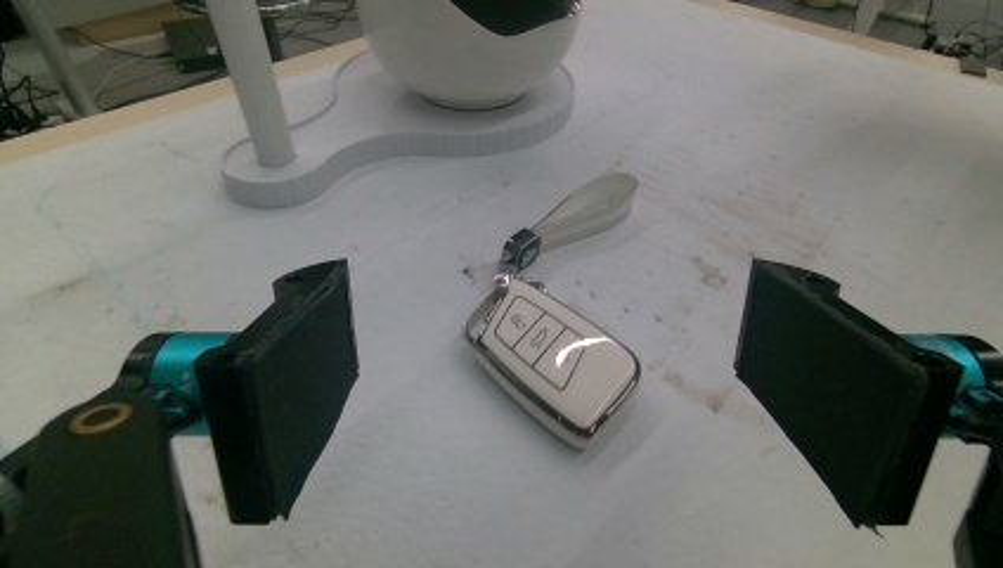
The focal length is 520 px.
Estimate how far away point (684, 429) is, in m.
0.19
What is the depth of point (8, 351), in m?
0.20
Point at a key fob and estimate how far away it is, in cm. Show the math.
Position in the image: (566, 370)
Edge pixels: (485, 303), (616, 412)
Size in the image = sqrt((616 - 485)^2 + (412 - 303)^2) = 170 px
Actual size: about 6.5 cm
Depth = focal length * actual size / size in the image = 520 * 6.5 / 170 = 19.9 cm
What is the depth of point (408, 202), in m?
0.28
